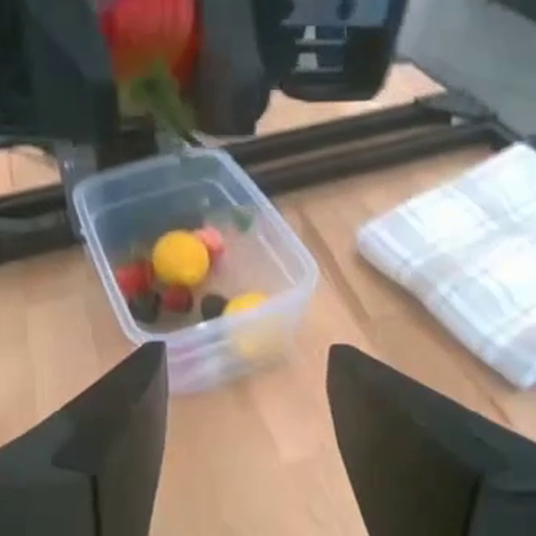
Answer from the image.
How far does the red strawberry seen at <135, 278> lie from the point of view of this shot?

around 39.8 cm

How far into the scene is the yellow lemon seen at <178, 251>, counting from the camera?

around 39.5 cm

will need to grip the yellow lemon seen at <178, 251>, how wide is it

around 4.3 cm

